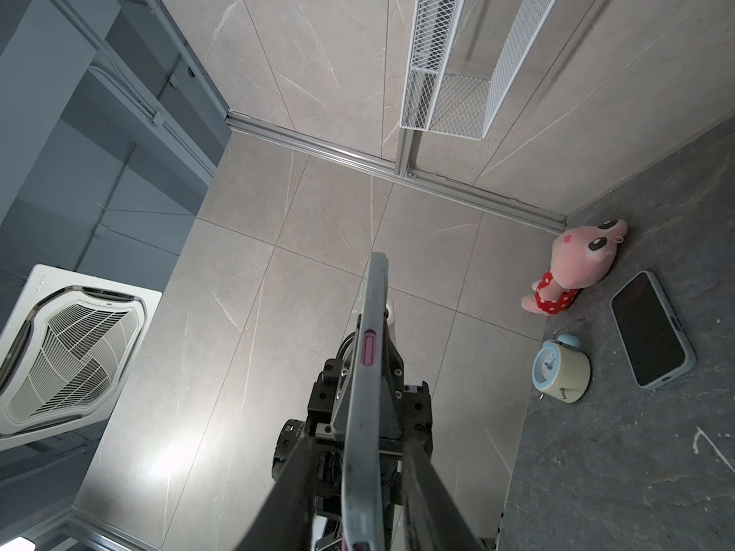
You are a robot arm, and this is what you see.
Measured from the camera, the spot at pixel (717, 386) is 33.0 centimetres away.
Measured from the camera, the spot at pixel (689, 213) is 42.7 centimetres away.
Measured from the camera, the spot at pixel (715, 402) is 32.8 centimetres away.
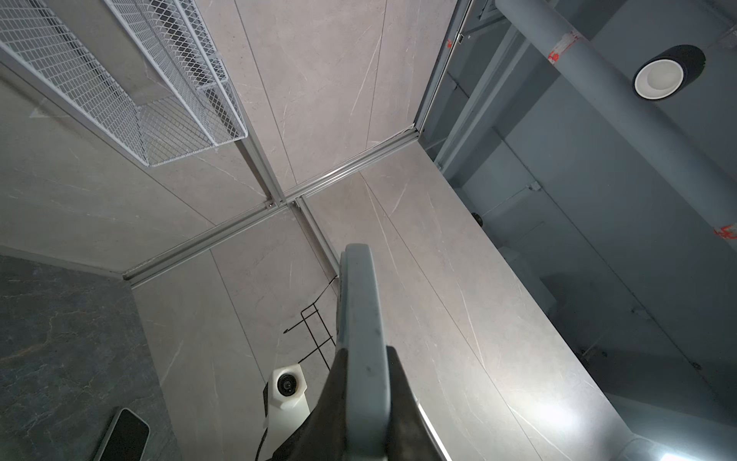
Measured from the camera, the spot at pixel (314, 41) is 45.1 centimetres away.
Measured from the camera, the spot at pixel (670, 31) is 162.9 centimetres away.
Measured from the camera, the spot at pixel (600, 72) is 133.7 centimetres away.
